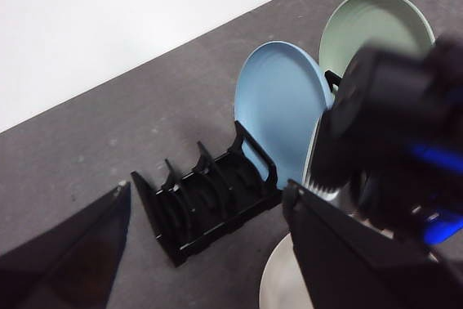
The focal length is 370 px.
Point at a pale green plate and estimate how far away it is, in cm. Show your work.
Location: (372, 24)
Edge pixels: (319, 42), (421, 13)
Span in the image = sqrt((421 - 319)^2 + (42 - 13)^2) = 106 px
Actual span: about 15.4 cm
Depth = focal length * actual span / span in the image = 370 * 15.4 / 106 = 53.8 cm
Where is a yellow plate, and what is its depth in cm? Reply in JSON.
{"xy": [275, 289], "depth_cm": 44.0}
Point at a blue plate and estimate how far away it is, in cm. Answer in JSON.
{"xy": [278, 109], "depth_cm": 53.5}
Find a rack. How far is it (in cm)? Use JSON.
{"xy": [207, 195], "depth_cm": 54.8}
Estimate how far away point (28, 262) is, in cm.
7.8
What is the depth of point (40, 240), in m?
0.089
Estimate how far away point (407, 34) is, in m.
0.499
